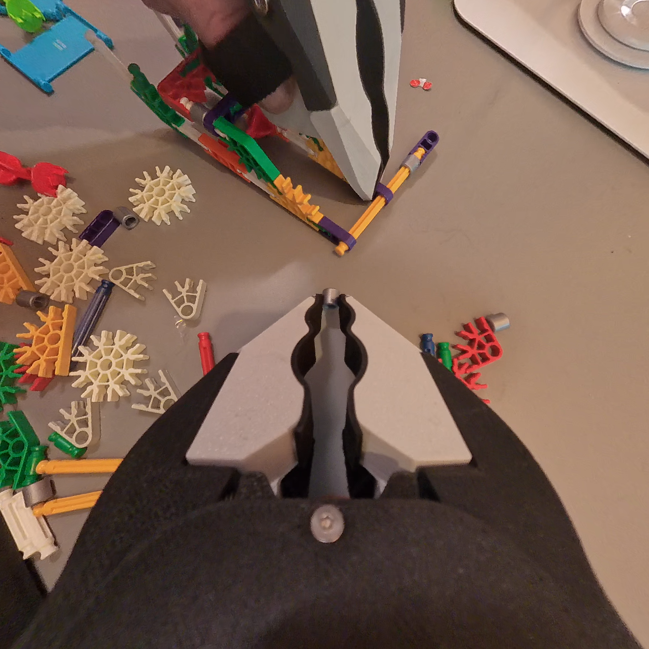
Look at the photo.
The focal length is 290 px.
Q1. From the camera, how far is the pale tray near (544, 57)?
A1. Maybe 19.6 cm.

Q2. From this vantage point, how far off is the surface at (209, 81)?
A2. Approximately 15.1 cm.

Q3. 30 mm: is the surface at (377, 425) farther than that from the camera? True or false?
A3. True

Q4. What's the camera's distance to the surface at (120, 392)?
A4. 15.0 cm.

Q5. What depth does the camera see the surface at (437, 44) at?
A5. It's about 20.6 cm away.

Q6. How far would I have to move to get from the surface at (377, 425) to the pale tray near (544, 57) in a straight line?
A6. Straight line: 28.2 cm.

